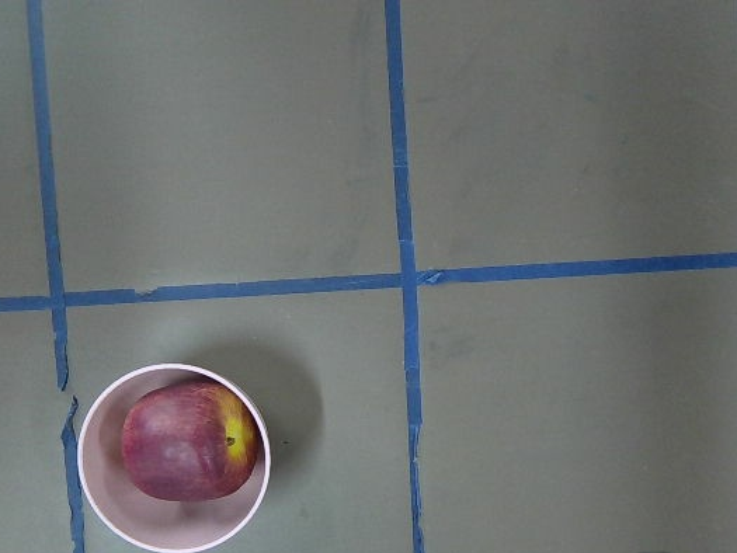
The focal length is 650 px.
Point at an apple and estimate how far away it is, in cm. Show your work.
Pixel: (190, 431)
Opposite edges: (122, 440), (260, 440)
Size in pixels = 260 - 122 = 138 px
Physical size ≈ 8.1 cm
Depth = focal length · physical size / size in pixels = 650 · 8.1 / 138 = 38.2 cm
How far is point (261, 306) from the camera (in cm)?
44.6
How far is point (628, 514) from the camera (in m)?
0.453
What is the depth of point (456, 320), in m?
0.444
